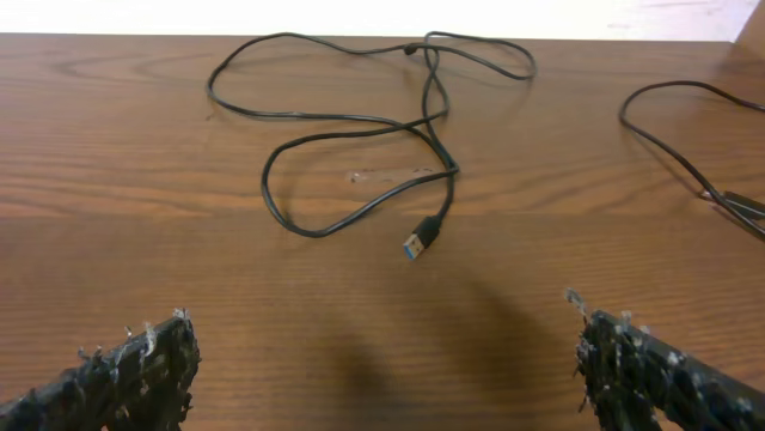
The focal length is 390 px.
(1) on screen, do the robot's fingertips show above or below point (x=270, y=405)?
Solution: above
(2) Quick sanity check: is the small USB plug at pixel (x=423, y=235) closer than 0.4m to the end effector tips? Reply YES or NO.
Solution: YES
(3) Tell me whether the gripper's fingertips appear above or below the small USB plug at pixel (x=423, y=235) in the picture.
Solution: below
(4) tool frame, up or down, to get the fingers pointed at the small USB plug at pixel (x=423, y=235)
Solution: down
